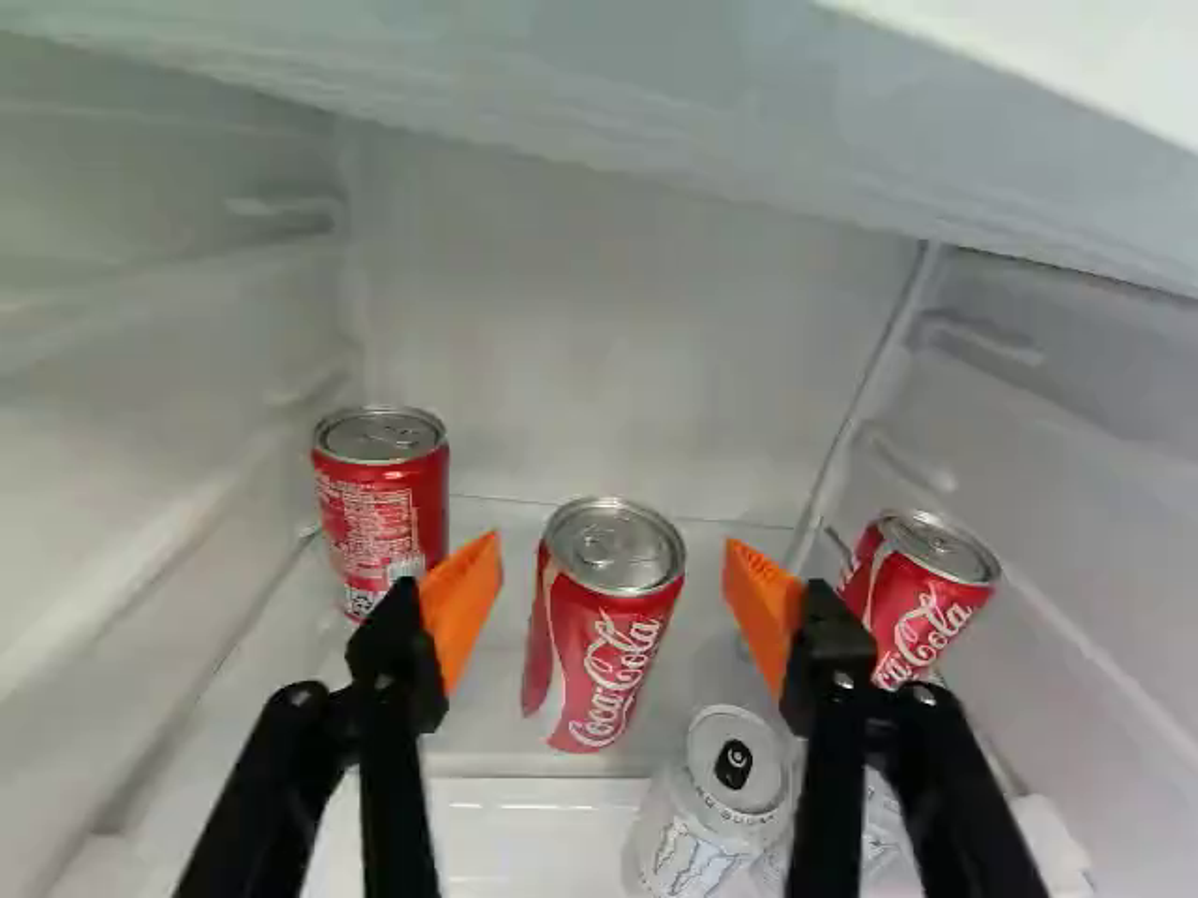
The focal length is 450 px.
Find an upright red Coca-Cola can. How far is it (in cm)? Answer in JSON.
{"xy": [603, 637], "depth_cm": 15.8}
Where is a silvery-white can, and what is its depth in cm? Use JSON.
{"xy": [730, 796], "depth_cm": 21.1}
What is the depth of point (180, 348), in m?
0.158
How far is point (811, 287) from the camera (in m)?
0.307
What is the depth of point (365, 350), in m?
0.304
